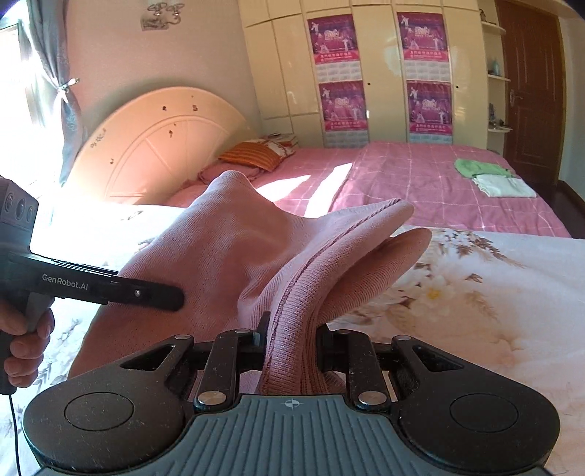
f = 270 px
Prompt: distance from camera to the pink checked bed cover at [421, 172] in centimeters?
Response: 117.1

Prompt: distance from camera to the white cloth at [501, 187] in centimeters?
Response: 91.9

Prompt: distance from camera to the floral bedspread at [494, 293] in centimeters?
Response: 24.9

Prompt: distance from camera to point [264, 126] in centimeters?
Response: 240.1

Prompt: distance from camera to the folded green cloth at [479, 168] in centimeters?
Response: 109.1

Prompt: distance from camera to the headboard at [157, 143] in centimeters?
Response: 129.5

